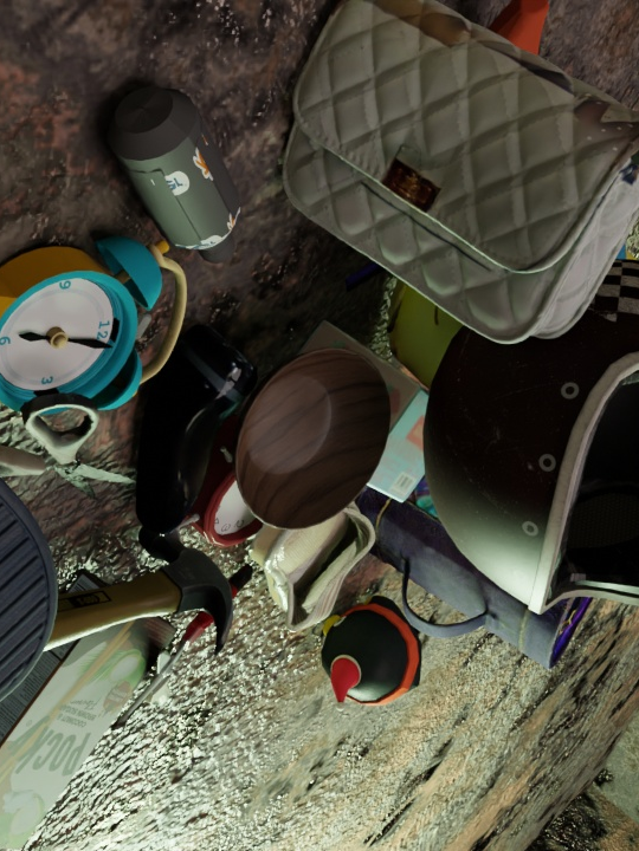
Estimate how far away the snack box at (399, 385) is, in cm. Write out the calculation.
Edges: (322, 322), (409, 498)
Real span parallel to the image plane ≈ 14.0 cm
Span in pixels = sqrt((409 - 322)^2 + (498 - 322)^2) = 196 px
Focal length ≈ 1090 px
Depth = focal length * real span / span in pixels = 1090 * 14.0 / 196 = 77.9 cm
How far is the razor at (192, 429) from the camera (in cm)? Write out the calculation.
Edges: (224, 339), (137, 516)
Real span parallel to the image plane ≈ 12.2 cm
Span in pixels = sqrt((224 - 137)^2 + (516 - 339)^2) = 197 px
Depth = focal length * real span / span in pixels = 1090 * 12.2 / 197 = 67.5 cm
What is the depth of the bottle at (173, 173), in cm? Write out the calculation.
Edges: (128, 92), (228, 258)
Real span parallel to the image plane ≈ 9.8 cm
Span in pixels = sqrt((228 - 128)^2 + (258 - 92)^2) = 194 px
Depth = focal length * real span / span in pixels = 1090 * 9.8 / 194 = 55.1 cm
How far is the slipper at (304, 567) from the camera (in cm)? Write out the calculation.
Edges: (267, 588), (375, 528)
Real span parallel to the image plane ≈ 9.7 cm
Span in pixels = sqrt((375 - 267)^2 + (588 - 528)^2) = 124 px
Depth = focal length * real span / span in pixels = 1090 * 9.7 / 124 = 85.3 cm
